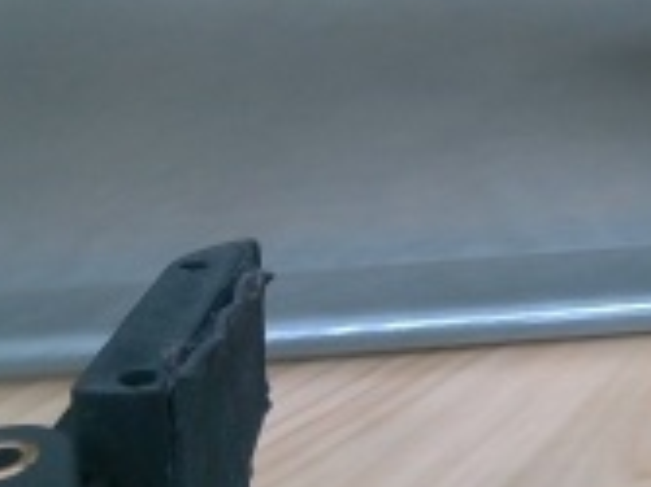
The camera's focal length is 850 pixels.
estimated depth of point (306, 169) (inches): 10.4
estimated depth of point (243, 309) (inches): 3.7
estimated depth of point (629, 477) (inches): 7.0
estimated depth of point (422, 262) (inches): 9.0
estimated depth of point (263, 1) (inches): 13.4
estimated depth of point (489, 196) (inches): 9.7
